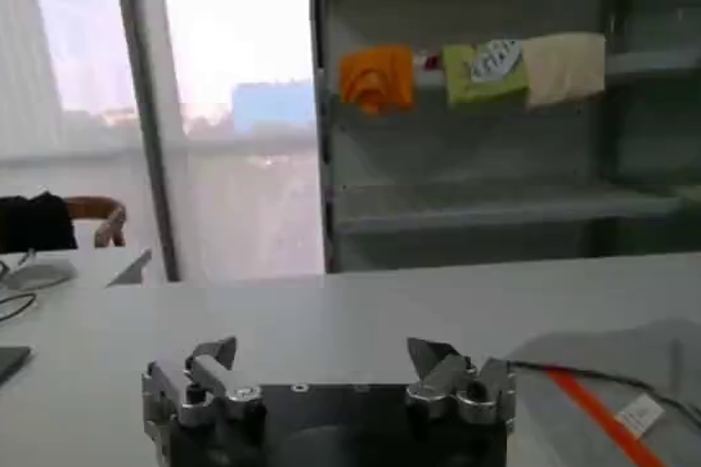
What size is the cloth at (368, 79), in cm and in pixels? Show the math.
Actual span ≈ 17.5 cm
Endpoints: (339, 81), (411, 78)
Apparent span = √((411 - 339)² + (81 - 78)²) = 72 px
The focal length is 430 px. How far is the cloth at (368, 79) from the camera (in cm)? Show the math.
Depth = focal length × actual span / apparent span = 430 × 17.5 / 72 = 104.5 cm
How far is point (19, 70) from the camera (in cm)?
169.4
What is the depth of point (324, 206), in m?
1.043
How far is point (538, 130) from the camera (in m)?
1.403
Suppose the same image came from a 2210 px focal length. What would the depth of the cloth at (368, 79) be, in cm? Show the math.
Depth = focal length × actual span / apparent span = 2210 × 17.5 / 72 = 537.2 cm
